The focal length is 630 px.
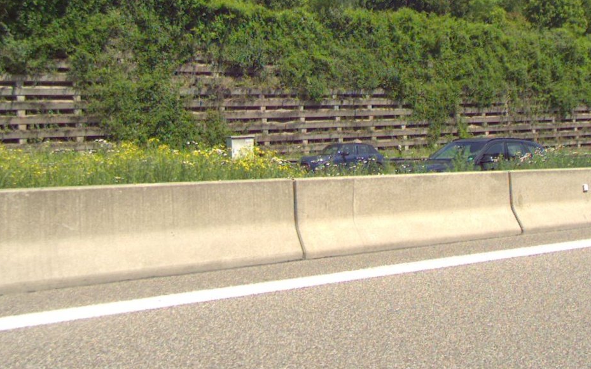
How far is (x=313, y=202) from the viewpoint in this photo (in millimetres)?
7077

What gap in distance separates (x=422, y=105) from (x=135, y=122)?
60.4 ft

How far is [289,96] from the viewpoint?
33.8 m

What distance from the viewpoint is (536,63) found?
45603 mm

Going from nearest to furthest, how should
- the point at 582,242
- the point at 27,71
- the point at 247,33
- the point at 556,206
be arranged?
the point at 582,242
the point at 556,206
the point at 27,71
the point at 247,33

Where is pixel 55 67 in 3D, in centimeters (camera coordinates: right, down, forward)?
(-1082, -508, 2750)

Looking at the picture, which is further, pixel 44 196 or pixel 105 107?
pixel 105 107

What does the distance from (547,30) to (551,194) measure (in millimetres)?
42116

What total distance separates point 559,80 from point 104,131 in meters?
32.6

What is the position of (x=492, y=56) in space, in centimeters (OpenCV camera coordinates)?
(1353, -851, 4291)

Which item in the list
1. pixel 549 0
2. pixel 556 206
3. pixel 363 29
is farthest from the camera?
pixel 549 0

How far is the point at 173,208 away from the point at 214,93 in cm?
2570

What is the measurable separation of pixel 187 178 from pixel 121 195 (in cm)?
70

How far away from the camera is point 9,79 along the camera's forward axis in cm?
2652

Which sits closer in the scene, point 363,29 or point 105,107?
point 105,107

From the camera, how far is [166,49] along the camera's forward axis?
30288 mm

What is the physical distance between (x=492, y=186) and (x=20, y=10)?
24526 millimetres

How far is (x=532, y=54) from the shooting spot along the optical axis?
44.8m

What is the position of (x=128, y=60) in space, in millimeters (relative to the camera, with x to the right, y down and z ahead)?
(-8025, -5724, 29402)

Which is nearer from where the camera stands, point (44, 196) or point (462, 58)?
point (44, 196)

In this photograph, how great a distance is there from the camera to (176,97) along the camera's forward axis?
30227mm

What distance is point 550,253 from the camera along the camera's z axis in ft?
23.7

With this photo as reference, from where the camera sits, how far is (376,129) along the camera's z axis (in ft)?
121
